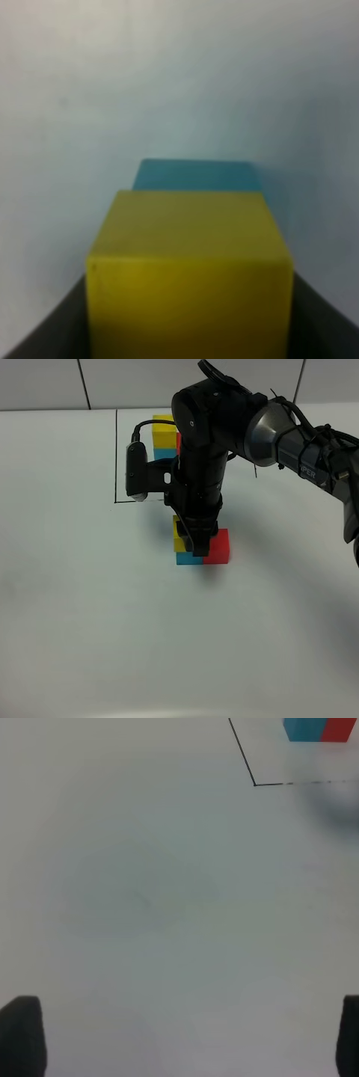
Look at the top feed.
Which of the yellow cube at 189,270 or the point at 201,171 is the shorter distance from the camera? -> yellow cube at 189,270
Quick one: depth of the point at 55,314? [centimeters] Leave out the unit. -> 10.1
I need to know if the point at 356,139 is closer than 7cm to the camera. Reply YES or NO. -> NO.
I want to know how far the yellow cube at 189,270 is from the point at 96,151. [centimeters] Leave out the unit. -> 8.3
depth of the point at 99,208
[centimeters] Leave out the unit. -> 17.3
depth from camera for the point at 313,103
[centimeters] Leave out the unit. -> 16.4
How far apart are the point at 55,314 and the point at 99,208 in real space, point to point? [centimeters] Leave out the unit. -> 7.4
dist the point at 313,103 to the point at 201,171? [centimeters] Leave out the unit. -> 4.7
